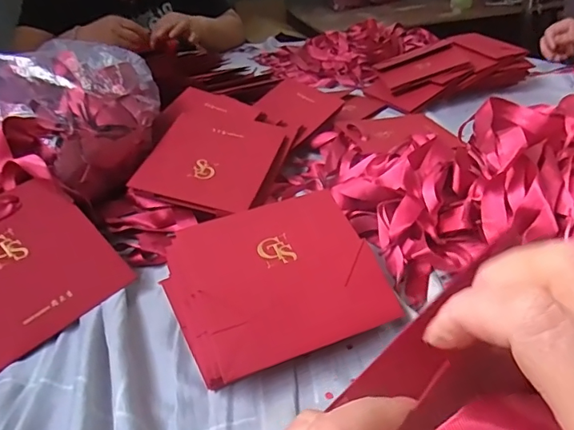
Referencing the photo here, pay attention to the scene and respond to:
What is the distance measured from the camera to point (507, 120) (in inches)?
19.32

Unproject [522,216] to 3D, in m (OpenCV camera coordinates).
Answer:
(0.190, 0.002, 0.380)

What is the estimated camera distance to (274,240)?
0.404 m

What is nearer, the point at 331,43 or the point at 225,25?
the point at 331,43

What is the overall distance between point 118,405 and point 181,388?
47 millimetres

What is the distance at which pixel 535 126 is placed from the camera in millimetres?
485

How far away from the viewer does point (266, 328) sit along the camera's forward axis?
35.3 centimetres

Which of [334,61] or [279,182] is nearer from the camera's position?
[279,182]

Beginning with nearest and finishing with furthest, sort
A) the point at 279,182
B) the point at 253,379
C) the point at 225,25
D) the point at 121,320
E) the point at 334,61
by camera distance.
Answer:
the point at 253,379 → the point at 121,320 → the point at 279,182 → the point at 334,61 → the point at 225,25

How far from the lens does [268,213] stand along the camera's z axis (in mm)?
426

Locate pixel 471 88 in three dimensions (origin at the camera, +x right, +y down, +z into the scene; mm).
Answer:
(306, -211, 786)

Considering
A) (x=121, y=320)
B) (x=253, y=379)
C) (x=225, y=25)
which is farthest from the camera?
(x=225, y=25)

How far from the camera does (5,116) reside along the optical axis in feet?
1.720

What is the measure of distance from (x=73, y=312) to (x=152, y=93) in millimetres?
341

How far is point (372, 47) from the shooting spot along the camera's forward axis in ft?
3.113

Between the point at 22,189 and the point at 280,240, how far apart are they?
0.251m

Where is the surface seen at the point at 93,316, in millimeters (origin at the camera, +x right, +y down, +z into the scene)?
(-163, 86, 424)

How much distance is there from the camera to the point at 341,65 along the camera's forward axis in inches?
37.66

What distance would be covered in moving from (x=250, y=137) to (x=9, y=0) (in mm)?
852

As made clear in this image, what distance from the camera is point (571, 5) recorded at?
1411 mm

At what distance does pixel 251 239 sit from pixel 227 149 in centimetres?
21.6

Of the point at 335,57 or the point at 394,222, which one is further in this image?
the point at 335,57

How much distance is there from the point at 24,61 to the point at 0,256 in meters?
0.260
